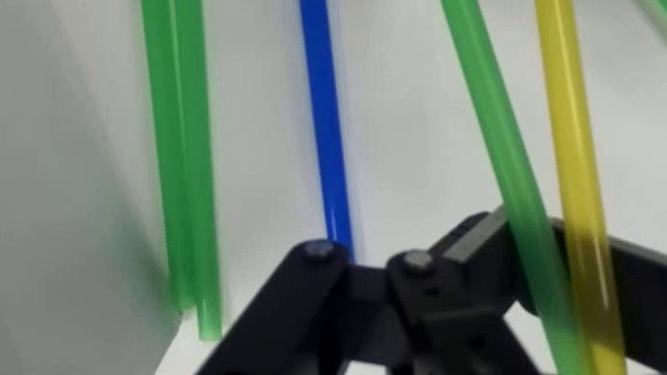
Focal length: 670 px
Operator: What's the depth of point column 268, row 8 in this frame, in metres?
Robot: Looks like 0.198 metres.
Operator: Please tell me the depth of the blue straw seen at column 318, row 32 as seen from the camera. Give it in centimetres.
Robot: Looks like 19.8 centimetres.
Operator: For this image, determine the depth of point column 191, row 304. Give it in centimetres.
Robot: Close to 23.6 centimetres.
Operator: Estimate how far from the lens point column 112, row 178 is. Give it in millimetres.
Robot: Roughly 219 millimetres.
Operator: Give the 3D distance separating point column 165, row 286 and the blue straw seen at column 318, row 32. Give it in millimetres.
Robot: I get 102 millimetres.
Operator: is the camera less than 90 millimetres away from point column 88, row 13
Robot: no
